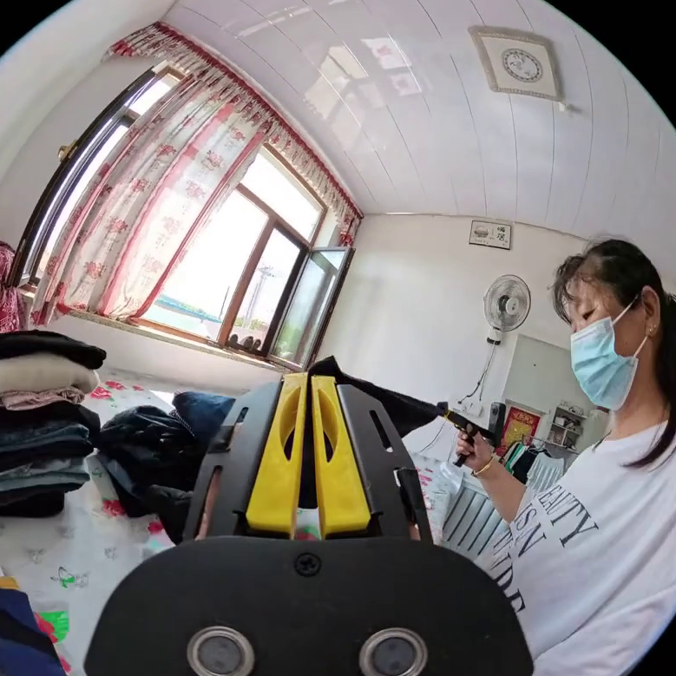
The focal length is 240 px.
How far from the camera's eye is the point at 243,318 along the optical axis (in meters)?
2.219

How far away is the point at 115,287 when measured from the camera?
1151 millimetres

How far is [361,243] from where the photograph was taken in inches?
106.01

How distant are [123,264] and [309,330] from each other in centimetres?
180.9

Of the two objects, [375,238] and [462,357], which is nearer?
[462,357]

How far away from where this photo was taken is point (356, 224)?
2.748m

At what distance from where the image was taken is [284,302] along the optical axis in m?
2.516

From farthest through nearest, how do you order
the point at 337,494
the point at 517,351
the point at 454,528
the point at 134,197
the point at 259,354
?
the point at 259,354 → the point at 517,351 → the point at 454,528 → the point at 134,197 → the point at 337,494

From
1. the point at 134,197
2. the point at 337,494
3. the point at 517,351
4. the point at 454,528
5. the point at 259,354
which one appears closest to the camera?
the point at 337,494

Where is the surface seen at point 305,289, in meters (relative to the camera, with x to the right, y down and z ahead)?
(-0.351, -0.533, 2.625)

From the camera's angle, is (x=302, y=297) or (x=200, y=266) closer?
(x=200, y=266)

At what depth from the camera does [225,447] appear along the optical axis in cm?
7.2

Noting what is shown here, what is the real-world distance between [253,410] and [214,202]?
1.940m

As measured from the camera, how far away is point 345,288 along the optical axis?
8.477 feet

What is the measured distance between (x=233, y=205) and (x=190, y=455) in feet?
6.384

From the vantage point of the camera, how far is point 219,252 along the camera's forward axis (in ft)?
5.951

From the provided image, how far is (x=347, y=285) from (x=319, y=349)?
2.409 feet

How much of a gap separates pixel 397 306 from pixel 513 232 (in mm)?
1419

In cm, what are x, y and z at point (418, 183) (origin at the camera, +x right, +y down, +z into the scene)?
(78.8, -149.4, 206.3)

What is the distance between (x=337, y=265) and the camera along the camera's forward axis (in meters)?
2.559

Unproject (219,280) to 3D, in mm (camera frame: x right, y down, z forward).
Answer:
(-986, -510, 1890)

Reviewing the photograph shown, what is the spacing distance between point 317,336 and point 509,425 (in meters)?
1.859

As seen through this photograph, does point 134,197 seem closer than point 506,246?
Yes
